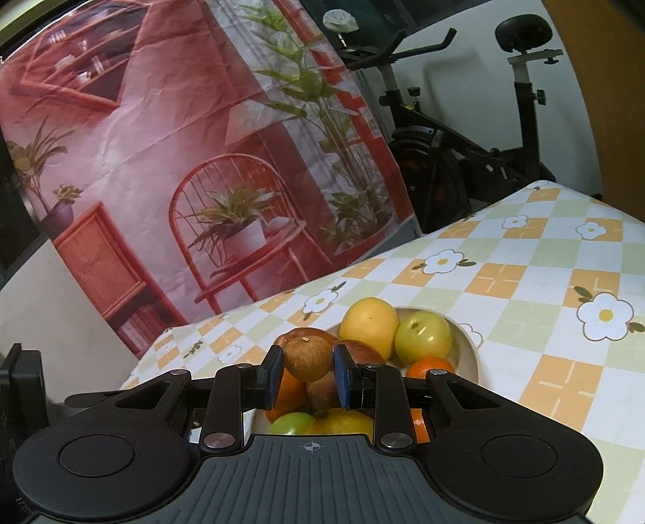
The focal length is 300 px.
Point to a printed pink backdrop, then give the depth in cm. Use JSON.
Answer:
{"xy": [182, 161], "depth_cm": 80.5}

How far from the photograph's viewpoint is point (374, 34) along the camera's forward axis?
47.70 inches

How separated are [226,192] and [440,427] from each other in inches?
36.50

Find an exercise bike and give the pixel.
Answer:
(464,153)

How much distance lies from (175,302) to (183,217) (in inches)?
10.26

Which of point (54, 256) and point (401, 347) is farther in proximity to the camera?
point (54, 256)

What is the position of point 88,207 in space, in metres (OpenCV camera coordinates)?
(-0.648, -0.217, 0.688)

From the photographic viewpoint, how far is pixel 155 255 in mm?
814

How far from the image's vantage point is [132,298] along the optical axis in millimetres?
793

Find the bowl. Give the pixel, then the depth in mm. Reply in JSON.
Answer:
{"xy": [468, 343], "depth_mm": 193}

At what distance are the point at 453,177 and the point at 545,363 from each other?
1.109 metres

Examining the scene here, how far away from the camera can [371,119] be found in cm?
108.3

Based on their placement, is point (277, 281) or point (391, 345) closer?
point (391, 345)

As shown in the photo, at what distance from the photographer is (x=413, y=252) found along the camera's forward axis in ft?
1.349

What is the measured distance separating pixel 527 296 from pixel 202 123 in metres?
0.945

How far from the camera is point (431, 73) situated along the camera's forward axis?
106.0cm

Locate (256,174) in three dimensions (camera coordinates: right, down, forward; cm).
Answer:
(-17.0, -34.8, 92.4)

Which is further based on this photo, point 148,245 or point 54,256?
point 54,256

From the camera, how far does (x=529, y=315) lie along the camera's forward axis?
20.5 centimetres

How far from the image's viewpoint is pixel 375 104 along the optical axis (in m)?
1.138
